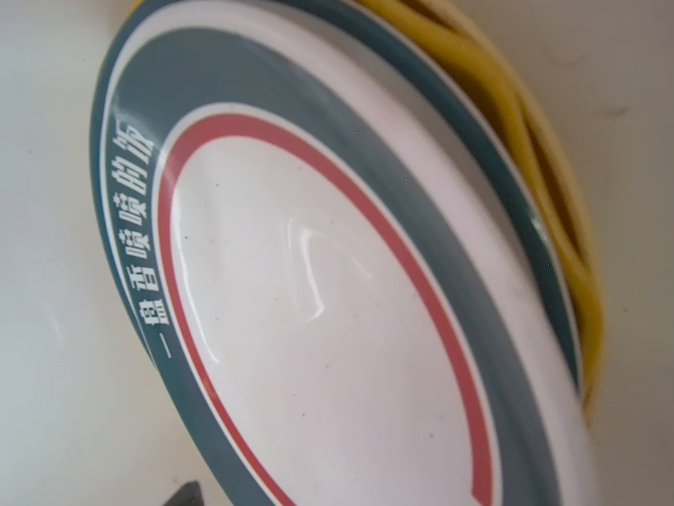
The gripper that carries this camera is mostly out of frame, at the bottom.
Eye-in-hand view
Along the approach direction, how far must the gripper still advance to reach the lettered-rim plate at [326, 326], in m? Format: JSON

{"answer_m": 0.041}

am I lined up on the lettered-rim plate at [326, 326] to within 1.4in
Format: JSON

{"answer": true}

